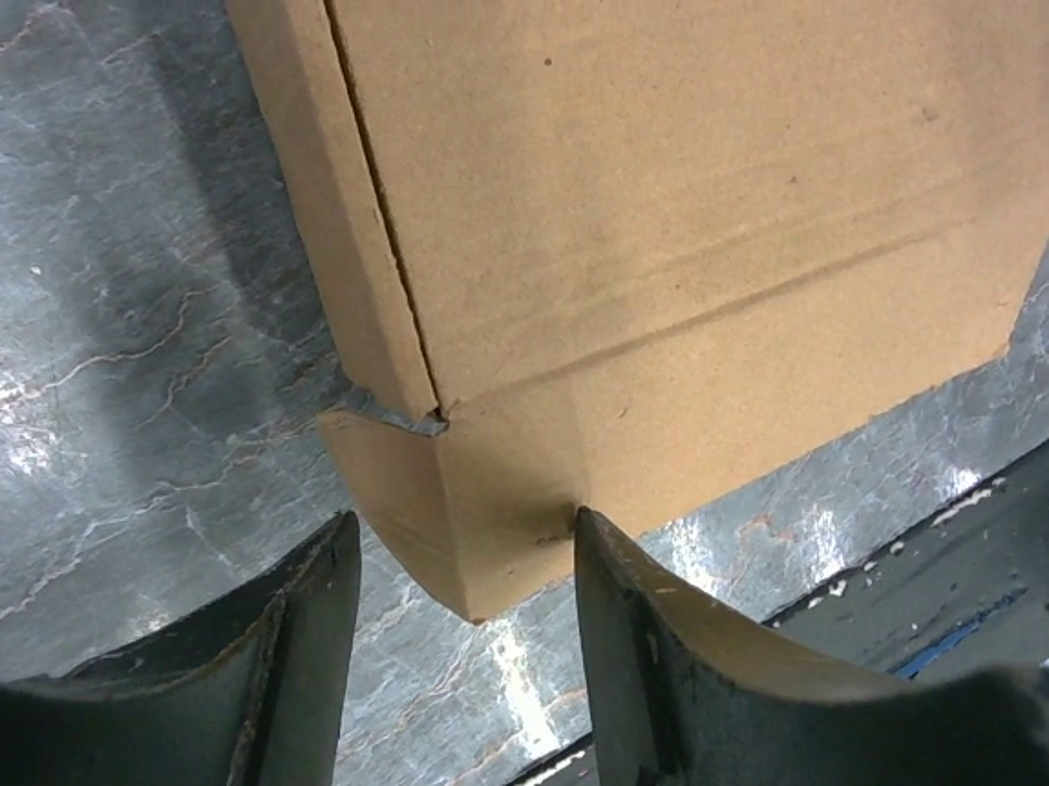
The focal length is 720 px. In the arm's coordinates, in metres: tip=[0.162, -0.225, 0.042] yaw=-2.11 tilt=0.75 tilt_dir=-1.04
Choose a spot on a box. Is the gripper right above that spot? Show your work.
Box: pixel (653, 242)
Spot straight below the gripper: (464, 534)
Error right in the picture ≈ 0.029 m
Error up in the picture ≈ 0.058 m
Picture right, in the arm's axes = (cos(yaw), sin(yaw)) = (cos(-2.11), sin(-2.11)) = (-0.513, -0.858)
Picture up, in the arm's axes = (-sin(yaw), cos(yaw)) = (0.858, -0.513)
Move = error right × picture right + error up × picture up = 0.029 × (-0.513, -0.858) + 0.058 × (0.858, -0.513) = (0.035, -0.055) m
Goal = tip + move = (0.162, -0.225) + (0.035, -0.055) = (0.197, -0.280) m
Length of the move = √(0.035² + (-0.055)²) = 0.065 m
Lined up (within 0.02 m)? 0.065 ≥ 0.02, so no
